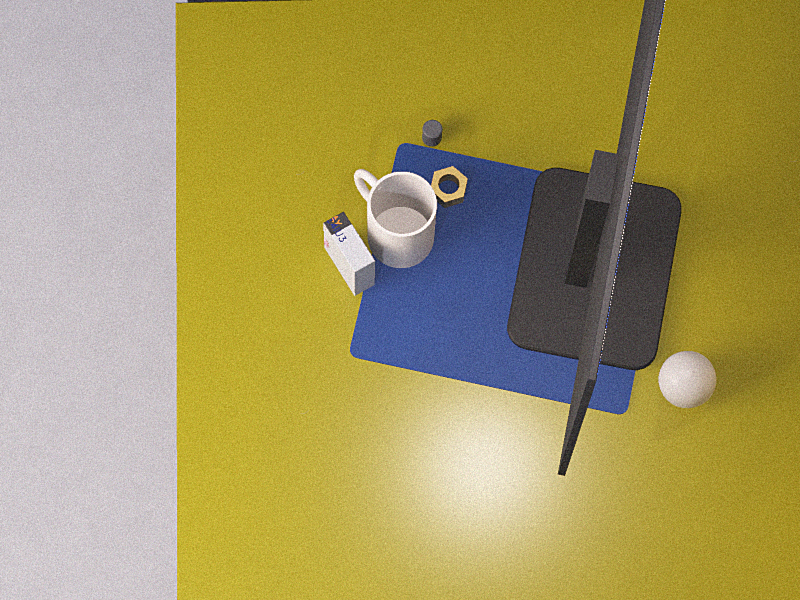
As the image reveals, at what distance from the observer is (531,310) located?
2.660 metres

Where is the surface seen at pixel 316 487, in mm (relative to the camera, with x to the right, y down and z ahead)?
(-92, 206, 2605)

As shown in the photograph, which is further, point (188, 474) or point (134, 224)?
point (134, 224)

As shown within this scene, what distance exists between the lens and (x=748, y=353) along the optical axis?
2660 millimetres

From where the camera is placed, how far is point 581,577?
2578mm

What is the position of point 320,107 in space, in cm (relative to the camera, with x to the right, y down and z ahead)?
(-9.2, -22.2, 274.6)

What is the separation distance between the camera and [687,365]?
259.0 cm

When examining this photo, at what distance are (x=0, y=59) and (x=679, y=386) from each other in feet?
4.900

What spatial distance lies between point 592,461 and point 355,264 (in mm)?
340

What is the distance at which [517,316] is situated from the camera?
265.7 cm

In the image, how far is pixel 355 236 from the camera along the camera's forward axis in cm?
260.6

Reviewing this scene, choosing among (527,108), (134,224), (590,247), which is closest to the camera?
(590,247)

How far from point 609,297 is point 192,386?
2.134 feet

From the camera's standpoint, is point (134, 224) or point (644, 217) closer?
point (644, 217)

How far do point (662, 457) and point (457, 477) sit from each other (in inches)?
8.96

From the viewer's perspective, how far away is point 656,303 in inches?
104.90

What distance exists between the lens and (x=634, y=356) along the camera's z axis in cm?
264.5

